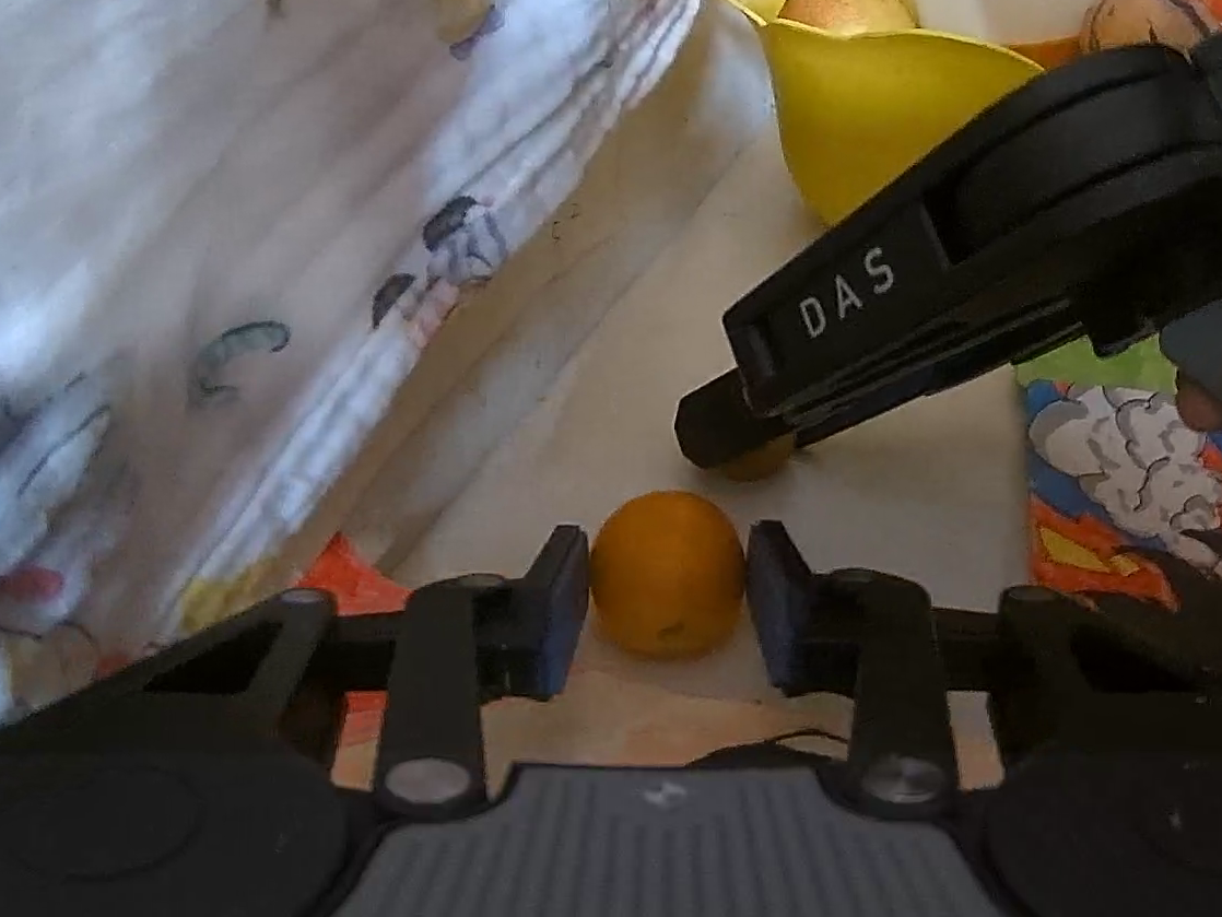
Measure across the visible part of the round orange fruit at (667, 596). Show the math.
Real size ≈ 3.5 cm
Edges: (667, 491), (667, 660)
Size in pixels = 660 − 491 = 169 px
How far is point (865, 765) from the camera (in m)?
0.061
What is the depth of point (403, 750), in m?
0.063
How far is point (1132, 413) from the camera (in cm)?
21.7
